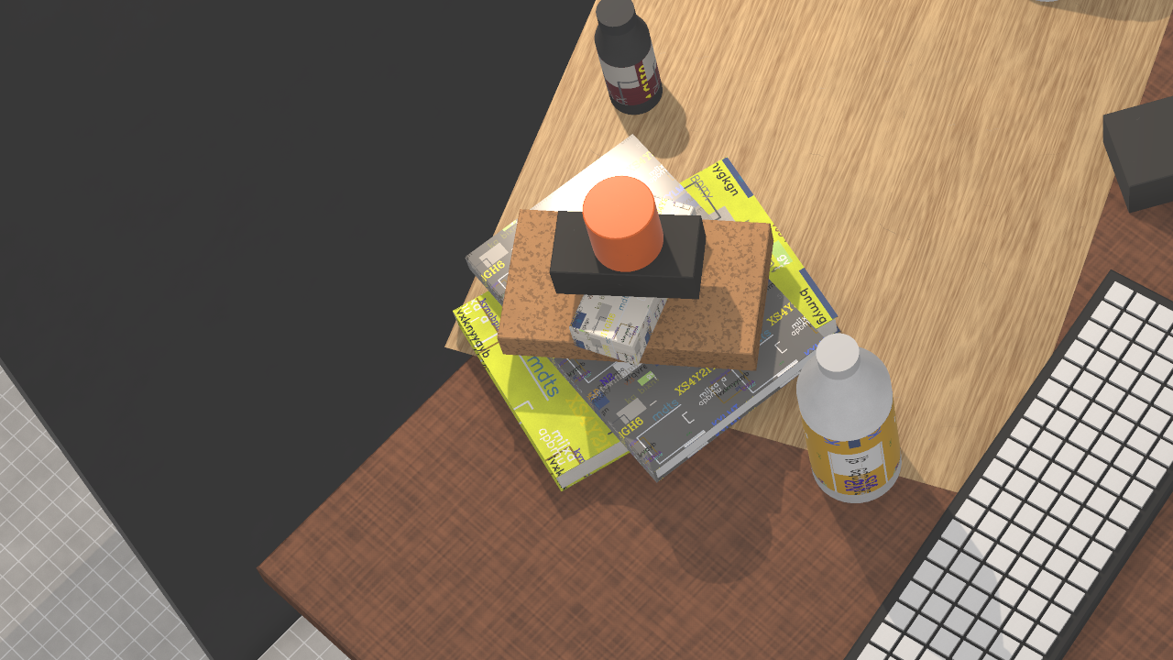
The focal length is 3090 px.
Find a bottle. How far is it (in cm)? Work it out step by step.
Position in the image: (627, 58)
Opposite edges: (600, 62), (653, 49)
Size in pixels = sqrt((653 - 600)^2 + (62 - 49)^2) = 55 px
Real size: about 4.2 cm
Distance = focal length * real size / size in pixels = 3090 * 4.2 / 55 = 236.0 cm
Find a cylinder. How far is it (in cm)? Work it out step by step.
Position in the image: (623, 224)
Opposite edges: (610, 177), (635, 270)
Size in pixels = sqrt((635 - 610)^2 + (270 - 177)^2) = 96 px
Real size: about 7.0 cm
Distance = focal length * real size / size in pixels = 3090 * 7.0 / 96 = 225.3 cm
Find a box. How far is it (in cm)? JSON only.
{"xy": [646, 281], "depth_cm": 224.8}
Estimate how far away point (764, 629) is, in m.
2.254
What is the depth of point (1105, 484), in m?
2.247
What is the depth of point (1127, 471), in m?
2.250
